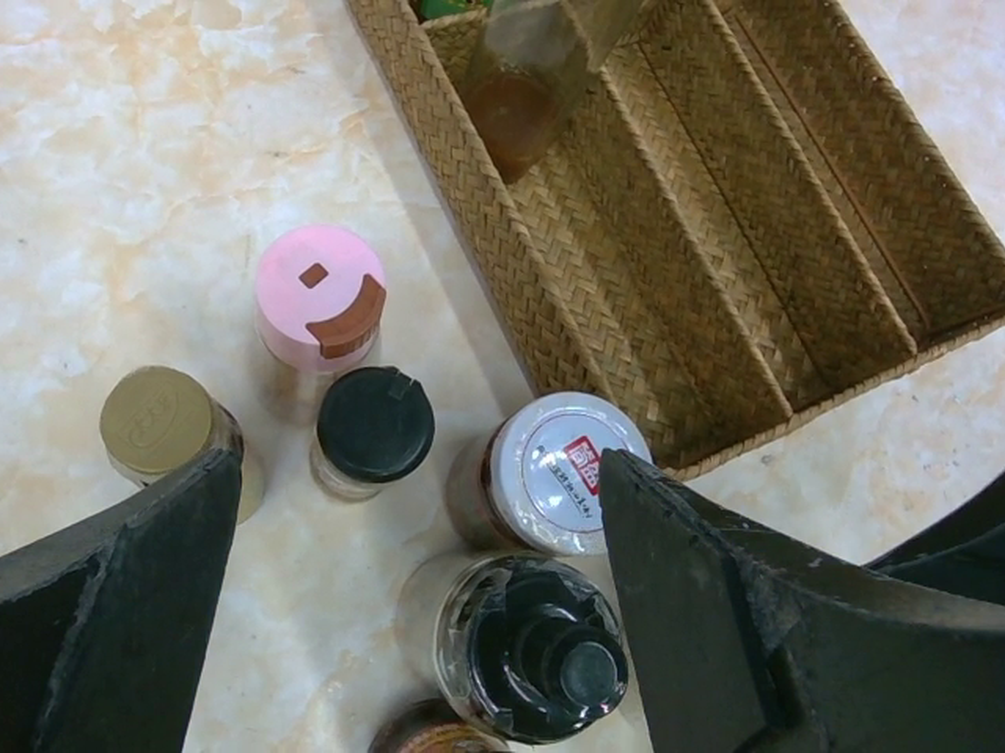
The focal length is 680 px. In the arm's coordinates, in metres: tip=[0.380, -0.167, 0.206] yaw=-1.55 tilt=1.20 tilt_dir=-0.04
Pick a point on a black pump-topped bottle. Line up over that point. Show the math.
Black pump-topped bottle: at (537, 647)
Spot straight below the gripper: (353, 539)
Error right in the picture: about 0.047 m
Error up in the picture: about -0.041 m
Picture right, in the arm's axes = (cos(yaw), sin(yaw)) = (cos(-1.55), sin(-1.55)) = (0.021, -1.000)
Picture up, in the arm's axes = (-sin(yaw), cos(yaw)) = (1.000, 0.021)
Move = error right * picture right + error up * picture up = 0.047 * (0.021, -1.000) + (-0.041) * (1.000, 0.021) = (-0.040, -0.048) m
Target = tip + move = (0.380, -0.167) + (-0.040, -0.048) = (0.340, -0.215) m
Distance to move = sqrt((-0.040)^2 + (-0.048)^2) = 0.062 m
Already lined up (within 0.02 m)? 0.062 >= 0.02, so no
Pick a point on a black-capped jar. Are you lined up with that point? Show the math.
Black-capped jar: at (371, 425)
Spot straight below the gripper: (353, 539)
Error right in the picture: about -0.002 m
Error up in the picture: about 0.029 m
Picture right, in the arm's axes = (cos(yaw), sin(yaw)) = (cos(-1.55), sin(-1.55)) = (0.021, -1.000)
Picture up, in the arm's axes = (-sin(yaw), cos(yaw)) = (1.000, 0.021)
Move = error right * picture right + error up * picture up = -0.002 * (0.021, -1.000) + 0.029 * (1.000, 0.021) = (0.029, 0.003) m
Target = tip + move = (0.380, -0.167) + (0.029, 0.003) = (0.409, -0.164) m
Distance to move = sqrt(0.029^2 + 0.003^2) = 0.029 m
Lined up (within 0.02 m)? 0.029 >= 0.02, so no
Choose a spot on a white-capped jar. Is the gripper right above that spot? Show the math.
White-capped jar: at (562, 466)
Spot straight below the gripper: (353, 539)
Error right in the picture: about 0.069 m
Error up in the picture: about 0.020 m
Picture right, in the arm's axes = (cos(yaw), sin(yaw)) = (cos(-1.55), sin(-1.55)) = (0.021, -1.000)
Picture up, in the arm's axes = (-sin(yaw), cos(yaw)) = (1.000, 0.021)
Move = error right * picture right + error up * picture up = 0.069 * (0.021, -1.000) + 0.020 * (1.000, 0.021) = (0.021, -0.069) m
Target = tip + move = (0.380, -0.167) + (0.021, -0.069) = (0.401, -0.236) m
Distance to move = sqrt(0.021^2 + (-0.069)^2) = 0.072 m
Lined up (within 0.02 m)? 0.072 >= 0.02, so no
